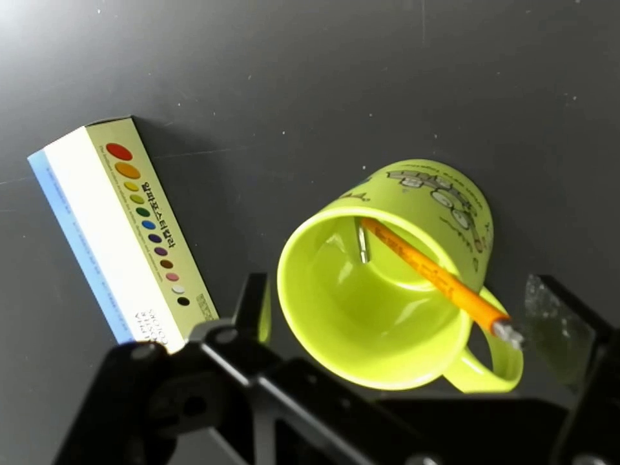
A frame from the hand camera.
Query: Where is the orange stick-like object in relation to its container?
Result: It is resting partly inside the container, with one end sticking out over the rim.
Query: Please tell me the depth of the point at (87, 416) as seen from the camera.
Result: 8.8 centimeters
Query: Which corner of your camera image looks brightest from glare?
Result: The top left corner.
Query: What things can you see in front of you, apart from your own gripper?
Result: I can see a yellow-green mug, an orange pen or pencil, and a box with coloured ovals printed on it, all on a dark surface.
